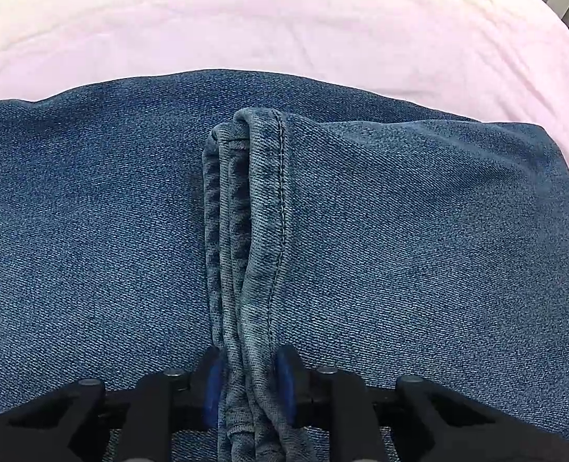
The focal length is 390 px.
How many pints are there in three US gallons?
There are 24 US pints in three US gallons.
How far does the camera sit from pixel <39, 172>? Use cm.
17.0 cm.
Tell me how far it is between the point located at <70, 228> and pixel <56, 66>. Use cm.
14.3 cm.
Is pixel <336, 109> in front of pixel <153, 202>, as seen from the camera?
No.
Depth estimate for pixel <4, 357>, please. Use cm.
12.3 cm.
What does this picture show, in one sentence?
A black gripper is closing on the stitched, folded edge of a piece of blue denim, with pale pink fabric behind it.
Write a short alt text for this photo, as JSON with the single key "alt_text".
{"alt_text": "Black gripper fingers at the hemmed edge of folded blue denim on a pale pink cloth"}
